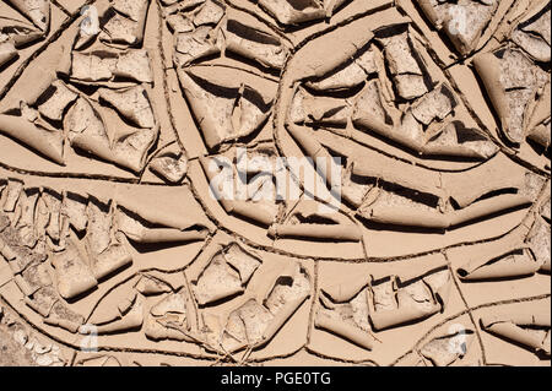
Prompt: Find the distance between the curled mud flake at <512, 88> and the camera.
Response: Around 1003 mm.

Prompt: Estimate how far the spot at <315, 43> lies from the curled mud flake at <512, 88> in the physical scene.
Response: Somewhere around 239 mm.

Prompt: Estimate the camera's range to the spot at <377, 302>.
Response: That's 995 mm.

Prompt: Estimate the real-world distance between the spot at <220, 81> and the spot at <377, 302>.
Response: They're about 315 mm apart.

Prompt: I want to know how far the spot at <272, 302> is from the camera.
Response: I'd estimate 985 mm.

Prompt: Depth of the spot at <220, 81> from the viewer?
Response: Maybe 976 mm.

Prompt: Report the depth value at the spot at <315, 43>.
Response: The camera is 985 mm from the spot at <315, 43>.

